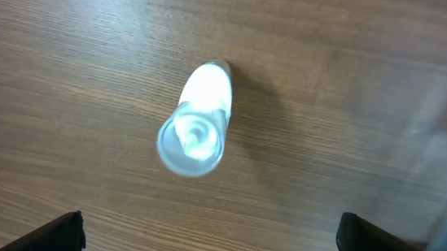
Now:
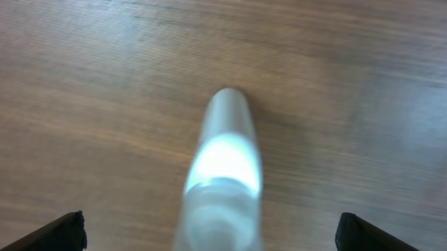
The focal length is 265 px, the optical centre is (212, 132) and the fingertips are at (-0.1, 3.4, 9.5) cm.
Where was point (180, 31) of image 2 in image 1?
[181, 15]
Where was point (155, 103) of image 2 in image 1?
[160, 72]
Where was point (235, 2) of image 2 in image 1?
out of view
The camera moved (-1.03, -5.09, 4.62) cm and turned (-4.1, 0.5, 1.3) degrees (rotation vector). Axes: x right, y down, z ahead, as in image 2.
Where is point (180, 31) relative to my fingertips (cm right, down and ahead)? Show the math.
Same point in image 1: (181, 15)
Lens distortion: small
Corrected for the turn = (181, 15) rotated by (4.1, -0.5, -1.3) degrees = (175, -8)
Disparity in y = -8 - 31 = -39 px
Pixels from centre = -8 - 132 = -140 px
Depth = (focal length × move down - pixels from centre × move ahead) / disparity = (265 × (-5.09) - (-140) × 4.62) / (-39) = (-1348.85 - (-646.8)) / (-39) = -702.05 / (-39) = 18.0 cm
Right of the camera = (x - centre x) × depth / focal length = (180 - 212) × 18.0 / 265 = -2.2 cm
Down from the camera = (y - centre y) × depth / focal length = (31 - 132) × 18.0 / 265 = -6.9 cm
From the fingertips = (right, down, depth) - fingertips = (-2.2, -6.9, 18.0) - (-0.1, 3.4, 9.5) = (-2.1, -10.3, 8.5) cm
Between the fingers? no
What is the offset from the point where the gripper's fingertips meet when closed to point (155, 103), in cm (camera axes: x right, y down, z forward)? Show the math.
Same point in image 1: (160, 72)
Lens distortion: small
Corrected for the turn = (160, 72) rotated by (4.1, -0.5, -1.3) degrees = (155, 53)
Disparity in y = 53 - 103 = -50 px
Pixels from centre = 53 - 132 = -79 px
Depth = (focal length × move down - pixels from centre × move ahead) / disparity = (265 × (-5.09) - (-79) × 4.62) / (-50) = (-1348.85 - (-364.98)) / (-50) = -983.87 / (-50) = 19.7 cm
Right of the camera = (x - centre x) × depth / focal length = (155 - 212) × 19.7 / 265 = -4.2 cm
Down from the camera = (y - centre y) × depth / focal length = (103 - 132) × 19.7 / 265 = -2.2 cm
From the fingertips = (right, down, depth) - fingertips = (-4.2, -2.2, 19.7) - (-0.1, 3.4, 9.5) = (-4.1, -5.6, 10.2) cm
Between the fingers? no
